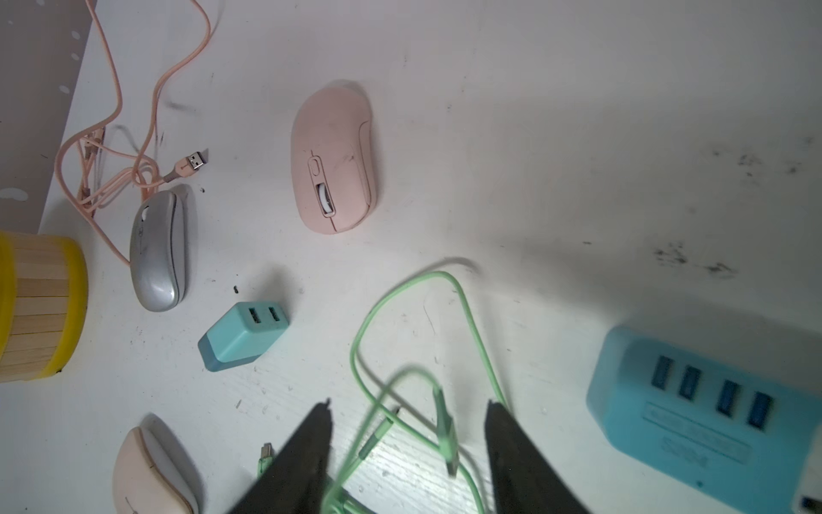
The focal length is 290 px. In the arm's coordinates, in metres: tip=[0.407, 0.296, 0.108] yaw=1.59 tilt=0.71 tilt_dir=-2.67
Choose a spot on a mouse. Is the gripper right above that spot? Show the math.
Mouse: at (332, 170)
Where the gripper would land: (462, 365)
Gap right in the picture ≈ -0.079 m
Gap up in the picture ≈ 0.118 m
Picture right, in the arm's axes = (cos(yaw), sin(yaw)) = (cos(1.59), sin(1.59)) = (-0.019, 1.000)
Picture up, in the arm's axes = (-sin(yaw), cos(yaw)) = (-1.000, -0.019)
Move = gap right · picture right + gap up · picture up = -0.079 · (-0.019, 1.000) + 0.118 · (-1.000, -0.019) = (-0.116, -0.081) m
New position = tip + move = (0.407, 0.296) + (-0.116, -0.081) = (0.291, 0.215) m
Distance to move = √((-0.116)² + (-0.081)²) = 0.141 m
Lined up (within 0.02 m)? 0.141 ≥ 0.02, so no
